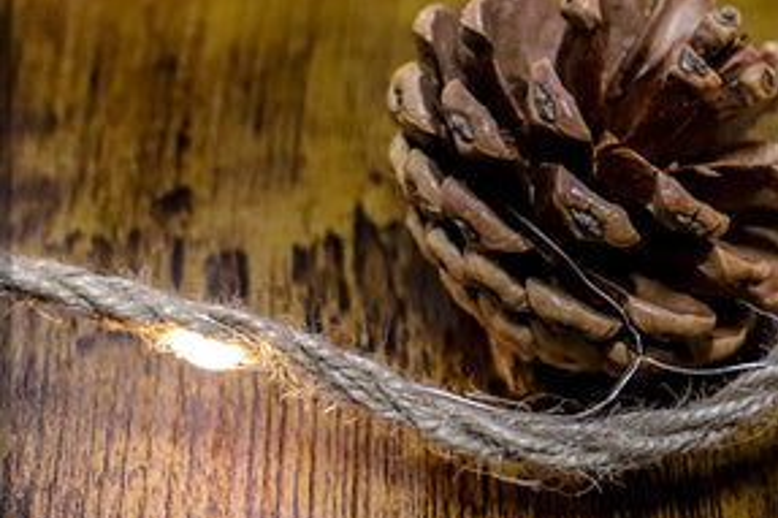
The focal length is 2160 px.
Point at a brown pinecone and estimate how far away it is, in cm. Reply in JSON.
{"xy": [600, 169], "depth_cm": 23.8}
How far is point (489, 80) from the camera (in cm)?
24.1
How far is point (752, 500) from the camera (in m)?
0.253
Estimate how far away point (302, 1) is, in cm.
28.7
